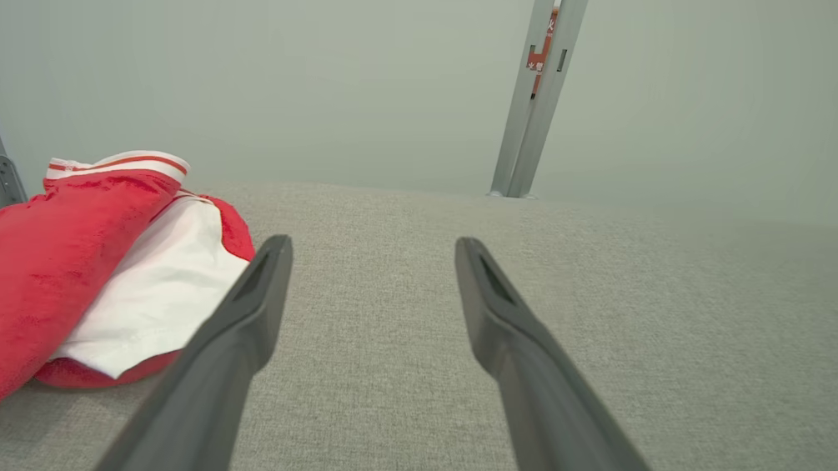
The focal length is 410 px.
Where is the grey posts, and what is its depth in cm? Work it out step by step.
Position in the image: (522, 149)
Edges: (520, 60), (566, 72)
Size in pixels = √((566 − 520)² + (72 − 60)²) = 48 px
Physical size ≈ 8.0 cm
Distance from the camera = focal length × physical size / size in pixels = 410 × 8.0 / 48 = 68.3 cm
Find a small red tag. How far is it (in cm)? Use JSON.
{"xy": [539, 60], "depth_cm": 66.5}
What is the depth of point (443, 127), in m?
0.731
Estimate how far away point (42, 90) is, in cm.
73.5
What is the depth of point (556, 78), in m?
0.678
